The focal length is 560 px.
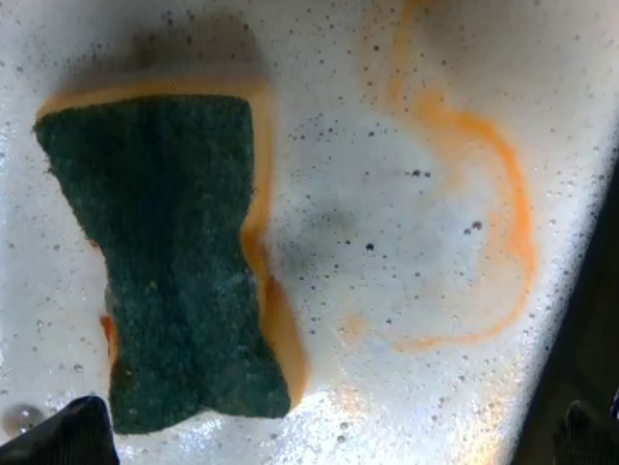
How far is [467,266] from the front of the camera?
0.565 feet

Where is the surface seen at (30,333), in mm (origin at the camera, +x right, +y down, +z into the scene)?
(-84, 30, 171)

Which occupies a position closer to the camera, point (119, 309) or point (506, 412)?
point (119, 309)

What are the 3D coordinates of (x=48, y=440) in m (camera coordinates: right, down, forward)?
(-0.036, 0.028, 0.077)

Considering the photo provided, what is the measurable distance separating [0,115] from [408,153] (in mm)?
112

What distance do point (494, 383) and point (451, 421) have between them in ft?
0.06

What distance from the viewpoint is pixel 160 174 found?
135 mm

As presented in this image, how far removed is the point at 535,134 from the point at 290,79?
2.90 inches

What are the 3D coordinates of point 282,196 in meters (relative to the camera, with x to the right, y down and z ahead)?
(-0.008, -0.010, 0.162)

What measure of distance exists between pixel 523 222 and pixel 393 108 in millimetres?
54

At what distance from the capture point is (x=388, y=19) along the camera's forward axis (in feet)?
0.49

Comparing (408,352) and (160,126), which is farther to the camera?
(408,352)

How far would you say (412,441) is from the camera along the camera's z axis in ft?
0.62

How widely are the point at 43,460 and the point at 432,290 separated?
0.12m

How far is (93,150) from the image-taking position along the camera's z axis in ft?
0.43

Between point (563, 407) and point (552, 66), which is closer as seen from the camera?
point (552, 66)

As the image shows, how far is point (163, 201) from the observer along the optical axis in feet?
0.45

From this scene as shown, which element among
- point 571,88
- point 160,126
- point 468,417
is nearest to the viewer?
point 160,126

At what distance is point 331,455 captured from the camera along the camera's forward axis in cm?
18.9

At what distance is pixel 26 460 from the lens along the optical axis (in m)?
0.07

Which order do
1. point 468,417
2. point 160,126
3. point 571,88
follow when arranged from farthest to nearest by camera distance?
point 468,417, point 571,88, point 160,126

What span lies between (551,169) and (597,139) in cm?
1.6

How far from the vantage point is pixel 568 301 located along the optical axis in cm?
17.7
